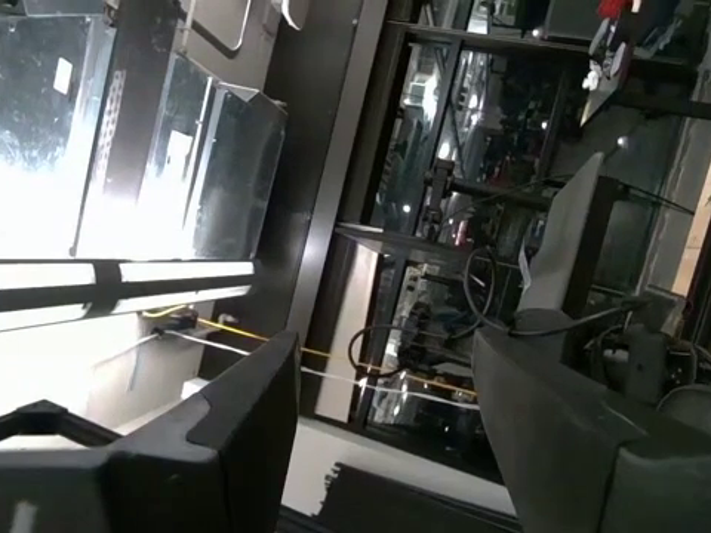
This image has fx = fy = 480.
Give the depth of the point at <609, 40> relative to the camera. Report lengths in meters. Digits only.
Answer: 2.101
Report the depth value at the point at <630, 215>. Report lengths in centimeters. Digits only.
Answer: 333.3
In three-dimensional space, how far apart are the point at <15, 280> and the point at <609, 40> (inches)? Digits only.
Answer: 96.1
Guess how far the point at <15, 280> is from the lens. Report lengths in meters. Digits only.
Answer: 1.351
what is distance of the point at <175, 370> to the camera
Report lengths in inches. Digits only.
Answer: 154.1
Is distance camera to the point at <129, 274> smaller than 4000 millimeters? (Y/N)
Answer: Y.
